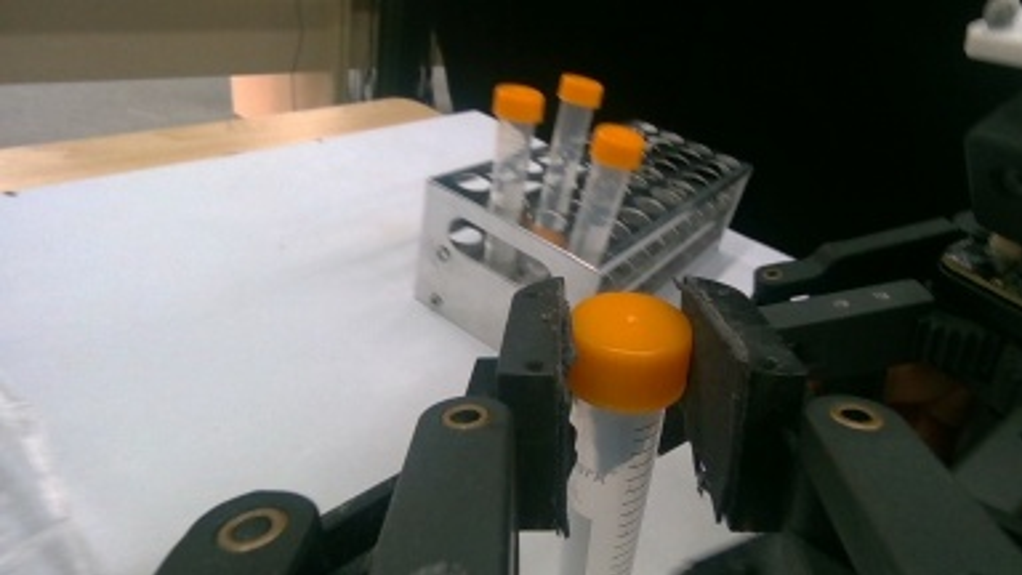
- Were the photo printed and hung upside down on a wall, which of the orange-capped tube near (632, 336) or the cap near (616, 139) would be seen nearer the ceiling?
= the orange-capped tube
- Imagine walking toward the camera from a point far beyond both objects along its line of sight. Which would you reach first, the orange-capped tube or the cap near (616, 139)?
= the cap
- Sweeping your gaze down the frame from its upper edge, which would you notice first, the cap near (616, 139) or the orange-capped tube?
= the cap
